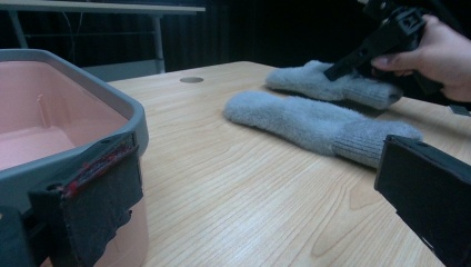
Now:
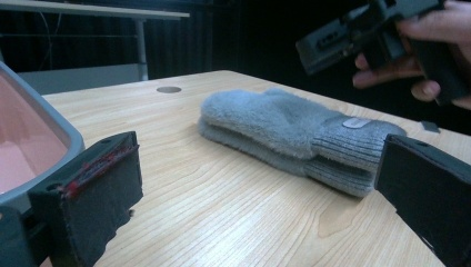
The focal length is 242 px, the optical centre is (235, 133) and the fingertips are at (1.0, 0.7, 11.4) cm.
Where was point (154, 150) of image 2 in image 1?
[185, 133]
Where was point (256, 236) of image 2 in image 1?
[289, 207]
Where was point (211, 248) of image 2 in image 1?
[248, 217]
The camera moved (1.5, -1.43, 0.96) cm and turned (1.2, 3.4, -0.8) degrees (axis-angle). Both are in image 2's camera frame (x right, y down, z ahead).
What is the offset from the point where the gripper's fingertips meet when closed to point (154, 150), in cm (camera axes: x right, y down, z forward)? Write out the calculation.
Match in image 1: (185, 133)
Lens distortion: small
Without the rotation = (185, 133) rotated by (-1.2, -3.4, 0.8) degrees = (170, 137)
Disparity in x = 170 - 154 = 16 px
Pixels from centre = 170 - 235 = -65 px
Depth = (focal length · move right - pixels from centre · move ahead) / disparity = (242 · 1.5 - (-65) · 0.96) / 16 = (363 - (-62.4)) / 16 = 425.4 / 16 = 26.6 cm
Right of the camera = (x - centre x) · depth / focal length = (154 - 235) · 26.6 / 242 = -8.9 cm
Down from the camera = (y - centre y) · depth / focal length = (150 - 133) · 26.6 / 242 = 1.9 cm
Offset = (right, down, depth) - fingertips = (-8.9, 1.9, 26.6) - (1.0, 0.7, 11.4) = (-9.9, 1.2, 15.2) cm
If I closed now, would that point be between the fingertips? no
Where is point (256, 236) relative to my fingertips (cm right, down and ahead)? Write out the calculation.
Match in image 1: (289, 207)
Lens distortion: small
Without the rotation = (289, 207) rotated by (-1.2, -3.4, 0.8) degrees = (273, 212)
Disparity in y = 212 - 236 = -24 px
Pixels from centre = 212 - 133 = 79 px
Depth = (focal length · move down - pixels from centre · move ahead) / disparity = (242 · (-1.43) - 79 · 0.96) / (-24) = (-346.06 - 75.84) / (-24) = -421.9 / (-24) = 17.6 cm
Right of the camera = (x - centre x) · depth / focal length = (256 - 235) · 17.6 / 242 = 1.5 cm
Down from the camera = (y - centre y) · depth / focal length = (236 - 133) · 17.6 / 242 = 7.5 cm
Offset = (right, down, depth) - fingertips = (1.5, 7.5, 17.6) - (1.0, 0.7, 11.4) = (0.5, 6.8, 6.2) cm
If I closed now, would that point be between the fingertips? no
